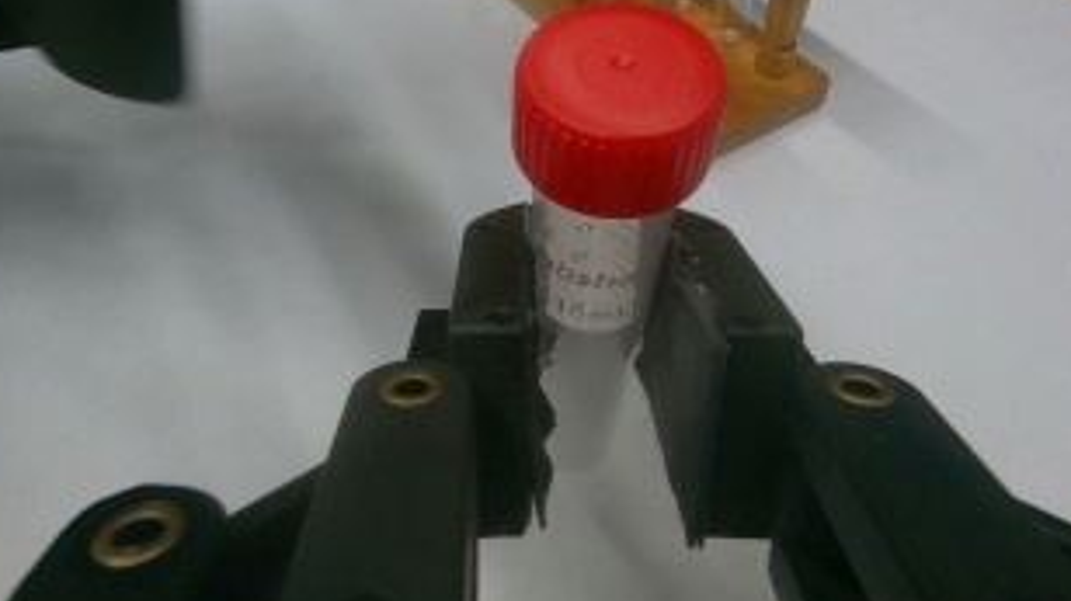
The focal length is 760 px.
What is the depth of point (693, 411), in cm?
8.1
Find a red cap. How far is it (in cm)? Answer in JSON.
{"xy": [624, 78], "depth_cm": 6.4}
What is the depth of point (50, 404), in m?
0.23
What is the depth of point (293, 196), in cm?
28.6
